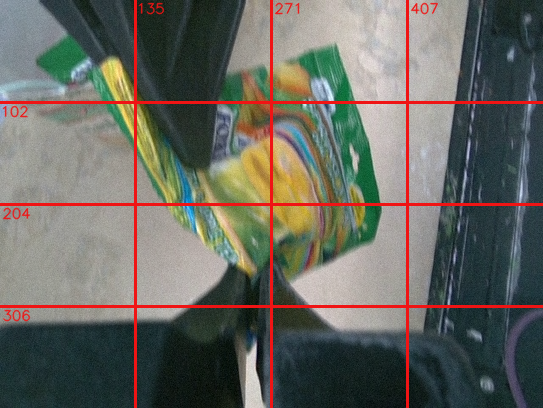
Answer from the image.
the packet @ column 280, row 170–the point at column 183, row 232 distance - 34 centimeters.
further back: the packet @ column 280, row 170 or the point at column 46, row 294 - The point at column 46, row 294.
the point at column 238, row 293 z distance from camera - 10 centimeters.
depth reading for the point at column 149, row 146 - 12 centimeters.
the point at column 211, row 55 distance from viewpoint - 13 centimeters.
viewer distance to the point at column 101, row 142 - 51 centimeters.
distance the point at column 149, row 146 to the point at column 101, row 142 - 46 centimeters.
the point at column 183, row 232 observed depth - 45 centimeters.
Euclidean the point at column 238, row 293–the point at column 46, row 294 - 50 centimeters.
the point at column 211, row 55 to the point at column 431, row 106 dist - 38 centimeters.
